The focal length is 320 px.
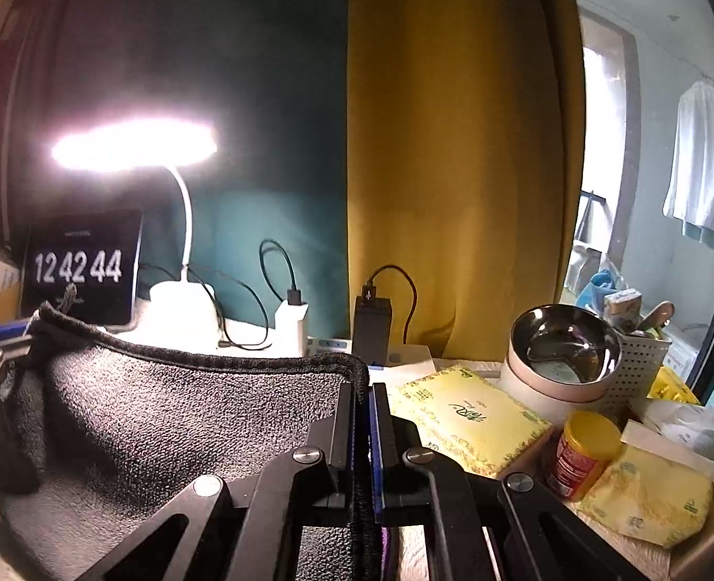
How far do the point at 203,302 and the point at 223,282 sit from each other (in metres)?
0.048

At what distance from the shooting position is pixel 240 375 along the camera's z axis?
0.146 m

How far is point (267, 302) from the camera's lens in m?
0.402

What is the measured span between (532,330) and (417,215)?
173mm

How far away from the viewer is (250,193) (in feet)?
1.154

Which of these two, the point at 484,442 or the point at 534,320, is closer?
the point at 484,442

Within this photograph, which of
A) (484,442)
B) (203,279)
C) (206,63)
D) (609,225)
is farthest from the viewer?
(609,225)

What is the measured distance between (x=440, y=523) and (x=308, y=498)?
32mm

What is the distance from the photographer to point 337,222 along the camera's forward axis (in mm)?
369

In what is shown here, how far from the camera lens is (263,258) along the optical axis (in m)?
0.380

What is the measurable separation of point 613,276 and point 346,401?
37.5cm

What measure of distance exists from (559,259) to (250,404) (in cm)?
34.9

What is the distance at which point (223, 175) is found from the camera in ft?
1.137

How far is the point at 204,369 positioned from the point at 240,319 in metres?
0.285

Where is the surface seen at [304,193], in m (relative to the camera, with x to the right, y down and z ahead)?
(-0.059, -0.109, 0.350)

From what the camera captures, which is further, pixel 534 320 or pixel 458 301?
pixel 458 301

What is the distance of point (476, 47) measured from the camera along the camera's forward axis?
23.5 centimetres

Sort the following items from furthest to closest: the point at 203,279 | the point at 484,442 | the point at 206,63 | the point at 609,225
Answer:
1. the point at 609,225
2. the point at 203,279
3. the point at 206,63
4. the point at 484,442

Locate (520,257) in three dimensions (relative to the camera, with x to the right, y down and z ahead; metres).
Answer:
(0.177, -0.038, 0.315)

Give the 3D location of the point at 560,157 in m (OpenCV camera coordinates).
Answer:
(0.214, -0.143, 0.270)

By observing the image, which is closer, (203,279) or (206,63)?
(206,63)

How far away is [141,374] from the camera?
147 millimetres

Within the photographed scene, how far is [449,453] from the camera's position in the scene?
0.212 meters
